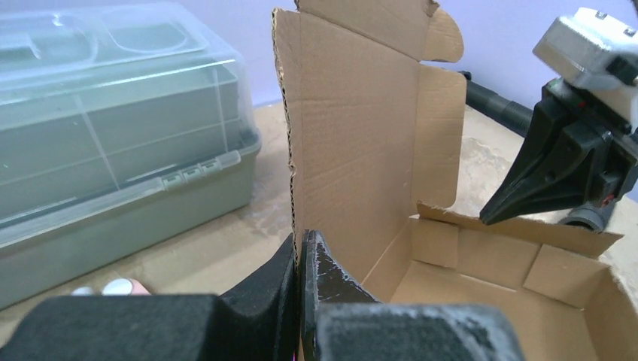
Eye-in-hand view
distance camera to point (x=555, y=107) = 0.223m.
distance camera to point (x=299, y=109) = 0.137m.
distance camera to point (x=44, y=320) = 0.033m.
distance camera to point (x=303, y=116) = 0.141m.
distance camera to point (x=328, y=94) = 0.160m.
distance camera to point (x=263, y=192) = 0.477m.
